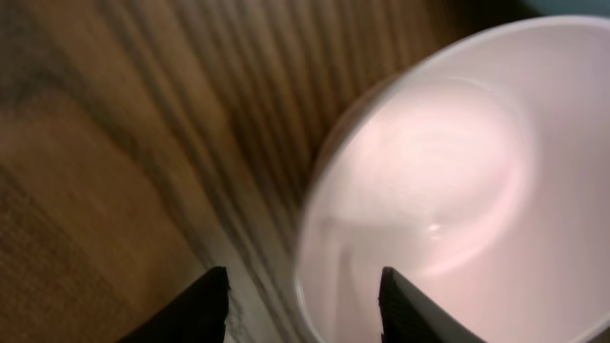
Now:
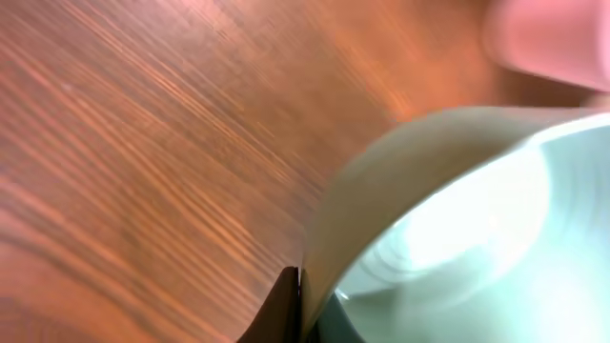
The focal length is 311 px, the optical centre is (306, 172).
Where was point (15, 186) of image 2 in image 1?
[178, 29]
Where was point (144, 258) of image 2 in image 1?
[304, 226]
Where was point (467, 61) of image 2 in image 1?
out of view
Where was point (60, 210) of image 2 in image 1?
[226, 102]
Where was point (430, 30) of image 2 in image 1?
out of view
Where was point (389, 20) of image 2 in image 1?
out of view
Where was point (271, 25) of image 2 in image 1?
out of view
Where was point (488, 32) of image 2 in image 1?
out of view
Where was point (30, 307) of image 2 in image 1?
[82, 248]
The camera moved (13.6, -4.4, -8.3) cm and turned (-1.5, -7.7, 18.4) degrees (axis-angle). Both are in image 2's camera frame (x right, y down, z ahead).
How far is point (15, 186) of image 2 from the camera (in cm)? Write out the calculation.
Match in image 1: (178, 29)
Lens distortion: small
Without the rotation = (178, 29) rotated by (1.5, 7.7, -18.4) degrees = (185, 66)
Shift in x = 185 - 15 = 170 px
Pixels from centre = 185 - 306 = -121 px
Depth = (focal length * move right - pixels from centre * move ahead) / shift = (311 * 13.6 - (-121) * (-8.3)) / 170 = (4229.6 - 1004.3) / 170 = 3225.3 / 170 = 19.0 cm
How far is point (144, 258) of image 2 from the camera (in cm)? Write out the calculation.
Match in image 1: (304, 226)
Lens distortion: small
Without the rotation = (304, 226) rotated by (1.5, 7.7, -18.4) degrees = (361, 210)
Shift in x = 361 - 144 = 217 px
Pixels from centre = 361 - 306 = 55 px
Depth = (focal length * move right - pixels from centre * move ahead) / shift = (311 * 13.6 - 55 * (-8.3)) / 217 = (4229.6 - (-456.5)) / 217 = 4686.1 / 217 = 21.6 cm
